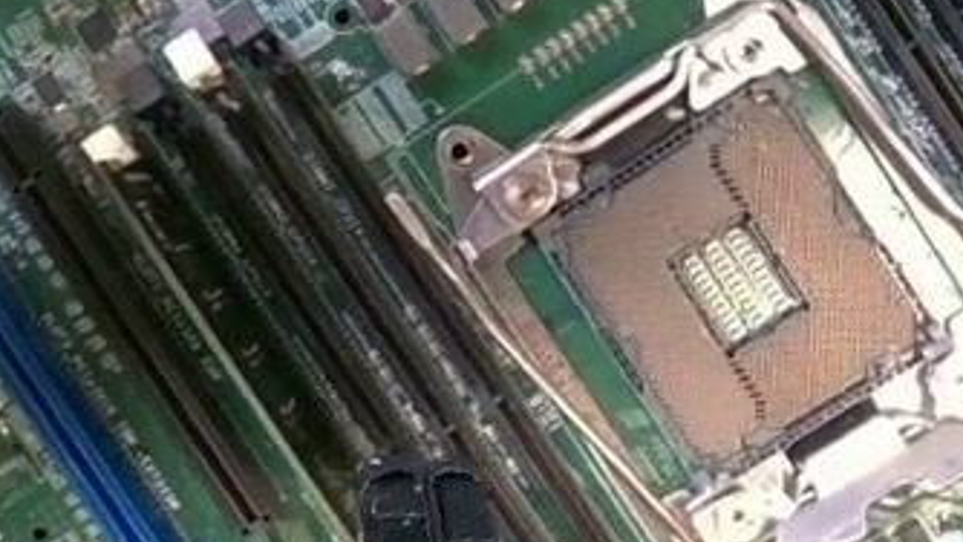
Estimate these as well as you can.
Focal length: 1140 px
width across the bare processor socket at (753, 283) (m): 0.048
